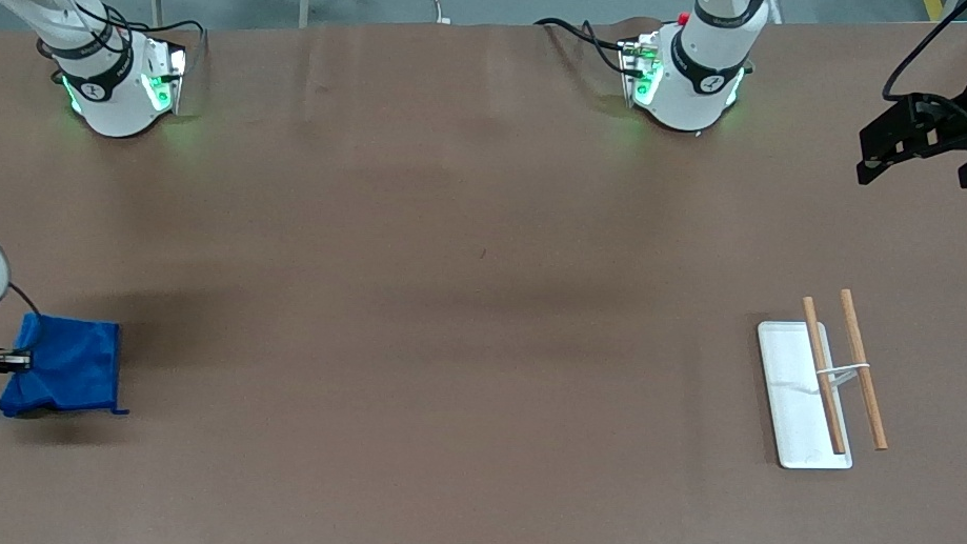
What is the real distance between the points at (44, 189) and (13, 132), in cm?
15.4
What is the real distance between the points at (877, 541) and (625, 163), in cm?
73.2
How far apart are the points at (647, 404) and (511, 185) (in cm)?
45.8
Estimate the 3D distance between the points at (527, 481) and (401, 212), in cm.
52.1
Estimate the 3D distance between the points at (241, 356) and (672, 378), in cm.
71.0
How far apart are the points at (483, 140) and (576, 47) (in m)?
0.29
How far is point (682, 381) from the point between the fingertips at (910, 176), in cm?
51.8
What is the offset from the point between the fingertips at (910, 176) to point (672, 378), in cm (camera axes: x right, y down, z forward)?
-3.2, 21.2, 47.4
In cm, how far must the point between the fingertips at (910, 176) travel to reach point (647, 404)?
53.2
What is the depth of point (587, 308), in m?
1.16
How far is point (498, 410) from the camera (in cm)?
110.2
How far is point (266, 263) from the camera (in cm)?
120.3
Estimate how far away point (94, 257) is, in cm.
121.9
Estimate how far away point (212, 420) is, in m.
1.11
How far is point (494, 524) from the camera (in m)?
1.04
